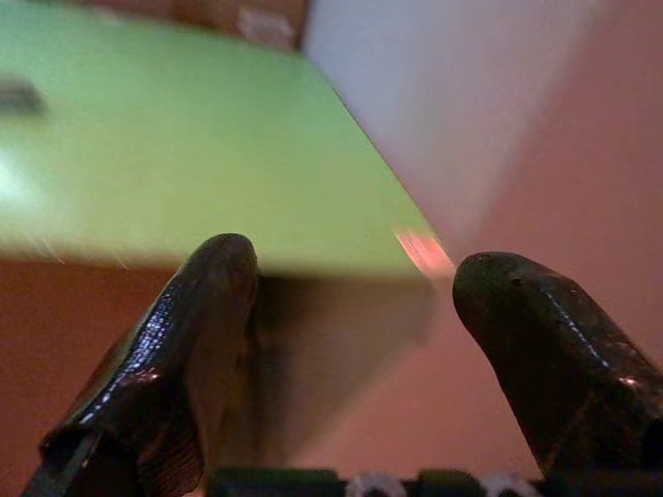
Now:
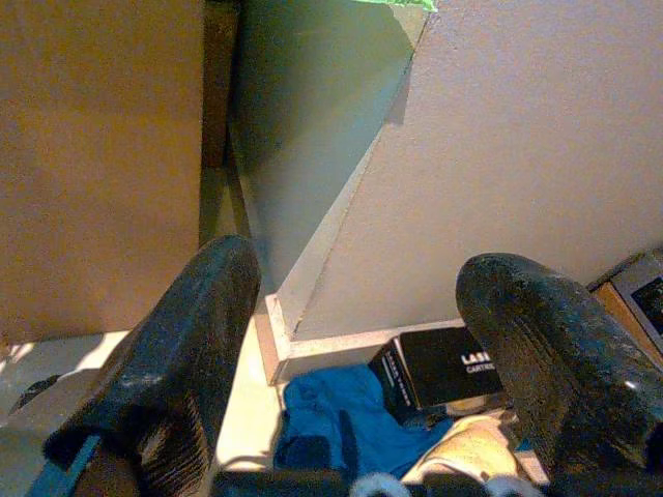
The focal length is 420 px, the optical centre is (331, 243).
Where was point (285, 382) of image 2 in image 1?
out of view
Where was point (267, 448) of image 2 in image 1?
out of view
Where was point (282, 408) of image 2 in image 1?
out of view
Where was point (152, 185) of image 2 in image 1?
hidden
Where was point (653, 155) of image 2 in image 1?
out of view
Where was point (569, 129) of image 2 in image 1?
hidden
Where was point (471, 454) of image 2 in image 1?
out of view
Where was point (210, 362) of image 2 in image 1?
on the gripper
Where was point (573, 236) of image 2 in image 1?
hidden
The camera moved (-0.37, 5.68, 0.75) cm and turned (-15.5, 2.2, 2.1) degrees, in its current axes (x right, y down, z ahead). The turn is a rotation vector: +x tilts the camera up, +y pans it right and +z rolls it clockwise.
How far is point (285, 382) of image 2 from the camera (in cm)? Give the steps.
Same point in image 1: out of view, so can't triangulate
Depth ≈ 64.2 cm
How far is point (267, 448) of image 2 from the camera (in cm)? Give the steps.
Same point in image 1: out of view, so can't triangulate
Depth ≈ 58.7 cm
